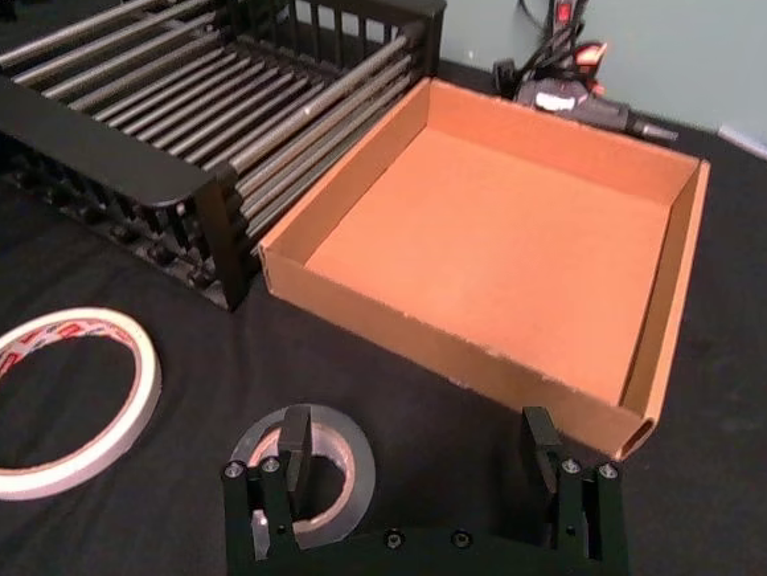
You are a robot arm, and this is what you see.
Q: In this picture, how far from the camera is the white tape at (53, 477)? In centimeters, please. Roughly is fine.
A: 21 cm.
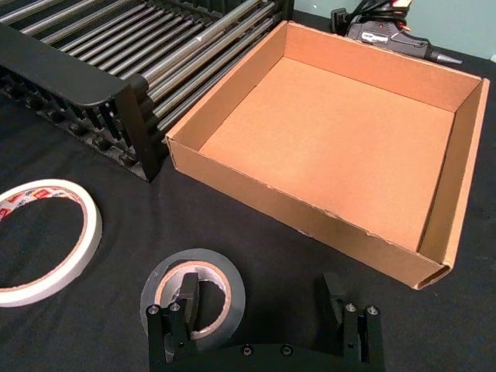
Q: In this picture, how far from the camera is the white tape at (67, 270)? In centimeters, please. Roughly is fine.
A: 19 cm.
